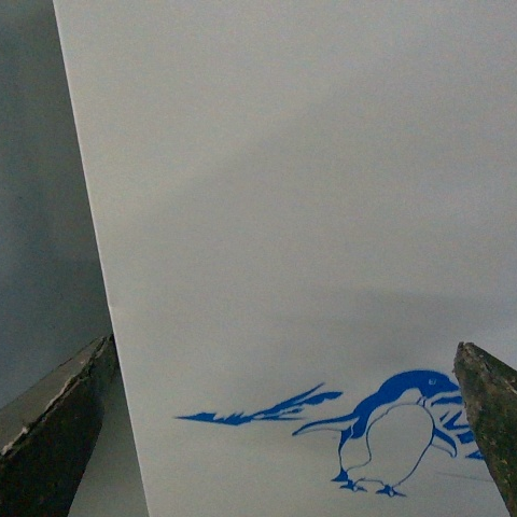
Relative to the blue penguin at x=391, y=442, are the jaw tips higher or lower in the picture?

higher

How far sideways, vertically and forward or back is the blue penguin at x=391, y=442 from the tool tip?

8.5cm to the right, 16.5cm down, 10.2cm forward

